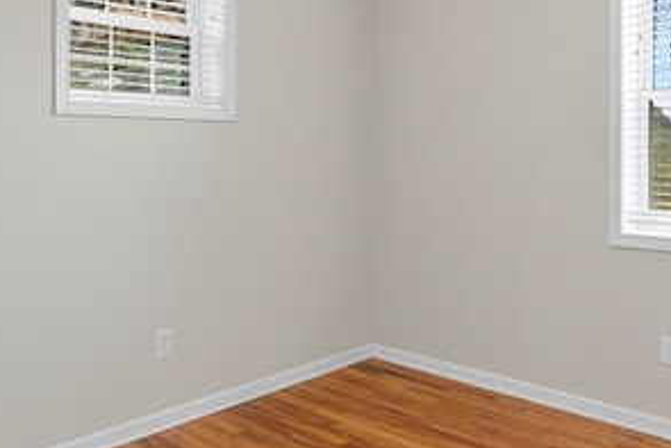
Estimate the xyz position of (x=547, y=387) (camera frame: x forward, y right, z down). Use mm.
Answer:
(3524, 1129, 854)

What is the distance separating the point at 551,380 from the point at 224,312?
5.78ft

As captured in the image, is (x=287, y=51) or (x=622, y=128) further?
(x=287, y=51)

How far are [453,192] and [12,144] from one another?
224 centimetres

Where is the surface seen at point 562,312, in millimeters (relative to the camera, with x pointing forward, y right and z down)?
(3428, 1194, 455)

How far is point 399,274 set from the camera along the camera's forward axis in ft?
14.0

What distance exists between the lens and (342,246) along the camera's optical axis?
4.27 m

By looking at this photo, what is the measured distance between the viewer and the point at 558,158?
3366mm

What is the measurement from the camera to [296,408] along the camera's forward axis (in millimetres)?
3664

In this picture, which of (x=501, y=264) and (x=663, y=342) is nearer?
(x=663, y=342)

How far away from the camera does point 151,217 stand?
3.37 meters

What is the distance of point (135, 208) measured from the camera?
3307 mm

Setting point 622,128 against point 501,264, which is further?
point 501,264

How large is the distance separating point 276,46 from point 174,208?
1.07 m

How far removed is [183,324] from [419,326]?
1421mm

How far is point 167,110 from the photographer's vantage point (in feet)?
11.0

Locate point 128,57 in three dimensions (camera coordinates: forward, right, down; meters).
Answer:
(3.25, -0.96, -0.80)

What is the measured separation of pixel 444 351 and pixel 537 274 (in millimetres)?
821

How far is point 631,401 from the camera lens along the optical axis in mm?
3184

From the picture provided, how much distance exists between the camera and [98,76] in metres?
3.16

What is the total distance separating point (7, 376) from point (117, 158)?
1.00 m
